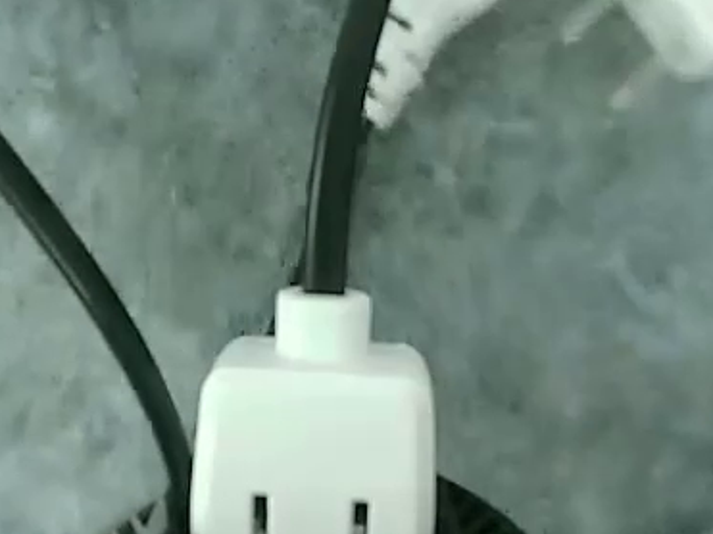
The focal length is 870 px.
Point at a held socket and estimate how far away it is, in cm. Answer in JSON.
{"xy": [310, 454], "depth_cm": 10.8}
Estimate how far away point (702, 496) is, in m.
0.16
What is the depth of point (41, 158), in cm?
14.6
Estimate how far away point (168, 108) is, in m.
0.14
